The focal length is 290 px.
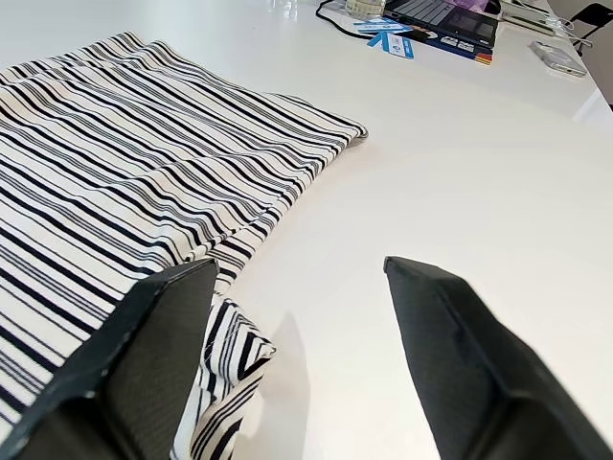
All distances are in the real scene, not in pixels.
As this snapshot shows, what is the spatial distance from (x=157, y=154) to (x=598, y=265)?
0.375 metres

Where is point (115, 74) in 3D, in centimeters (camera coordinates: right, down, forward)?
(-19.0, -17.3, 28.9)

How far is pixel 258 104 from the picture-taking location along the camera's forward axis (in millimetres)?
296

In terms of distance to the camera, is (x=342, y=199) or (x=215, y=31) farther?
(x=215, y=31)

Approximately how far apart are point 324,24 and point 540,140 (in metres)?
0.392

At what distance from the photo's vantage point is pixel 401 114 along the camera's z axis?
1.145ft

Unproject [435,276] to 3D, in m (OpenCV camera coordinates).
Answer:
(0.034, 0.008, 0.076)

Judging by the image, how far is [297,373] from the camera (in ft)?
0.508

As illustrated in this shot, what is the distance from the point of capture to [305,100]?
0.330 meters

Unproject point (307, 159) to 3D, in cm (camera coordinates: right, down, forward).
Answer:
(0.2, -7.8, 25.7)

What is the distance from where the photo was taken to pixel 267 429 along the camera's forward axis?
0.447 feet

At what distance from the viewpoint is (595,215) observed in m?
0.288

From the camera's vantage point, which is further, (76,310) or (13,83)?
(13,83)

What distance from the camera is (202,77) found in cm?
31.3

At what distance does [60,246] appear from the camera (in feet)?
0.550

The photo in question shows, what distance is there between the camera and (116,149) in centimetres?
22.7

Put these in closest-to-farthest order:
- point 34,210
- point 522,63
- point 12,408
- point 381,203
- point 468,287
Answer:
point 468,287, point 12,408, point 34,210, point 381,203, point 522,63

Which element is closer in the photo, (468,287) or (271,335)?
(468,287)

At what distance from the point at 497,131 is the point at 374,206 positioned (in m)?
0.243

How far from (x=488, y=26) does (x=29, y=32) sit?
0.867 m

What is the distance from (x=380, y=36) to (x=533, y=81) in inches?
10.99

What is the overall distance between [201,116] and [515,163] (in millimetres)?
336

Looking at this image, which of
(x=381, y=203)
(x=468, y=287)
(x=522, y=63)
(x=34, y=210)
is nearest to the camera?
(x=468, y=287)
